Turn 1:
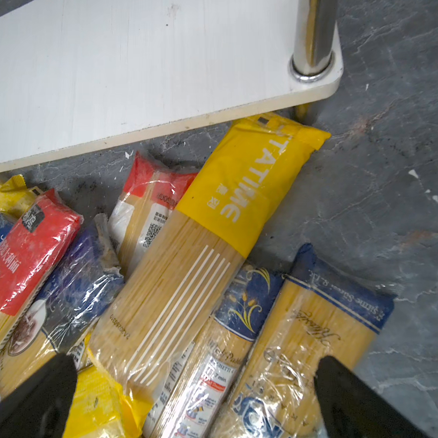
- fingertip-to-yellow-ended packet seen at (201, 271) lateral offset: Right by 0.7 centimetres
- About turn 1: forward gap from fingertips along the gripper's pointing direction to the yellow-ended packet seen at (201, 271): 9.9 centimetres
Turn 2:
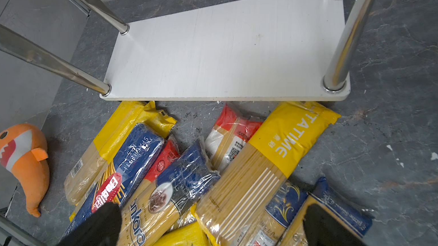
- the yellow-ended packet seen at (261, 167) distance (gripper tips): 21.1 centimetres
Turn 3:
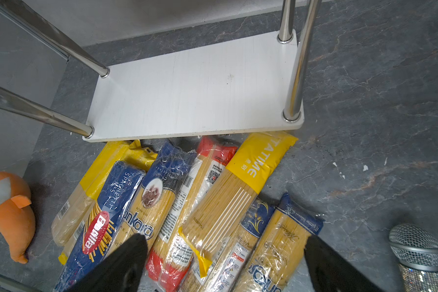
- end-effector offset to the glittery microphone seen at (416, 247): Right by 25.2 centimetres / down by 12.0 centimetres / forward by 7.4 centimetres
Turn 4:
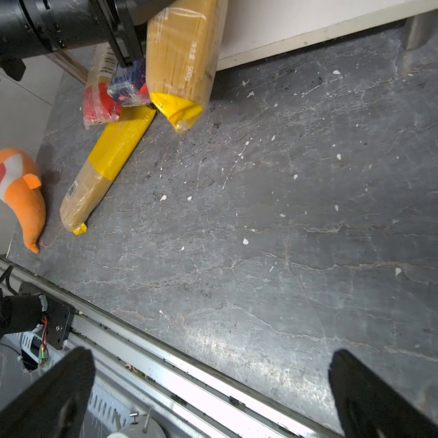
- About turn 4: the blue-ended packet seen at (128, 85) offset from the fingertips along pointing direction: 30.9 centimetres
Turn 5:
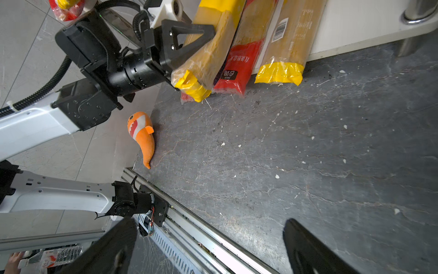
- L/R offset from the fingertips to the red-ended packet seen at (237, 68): Right by 6.2 centimetres
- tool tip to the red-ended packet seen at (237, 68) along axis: 29.2 centimetres
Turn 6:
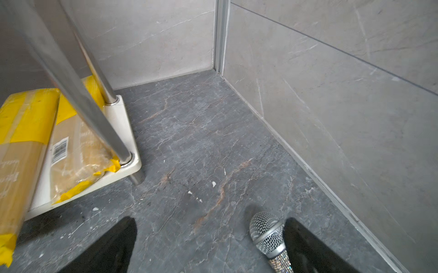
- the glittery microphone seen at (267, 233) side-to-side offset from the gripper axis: Right by 7.9 centimetres
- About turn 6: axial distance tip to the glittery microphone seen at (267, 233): 6.5 centimetres
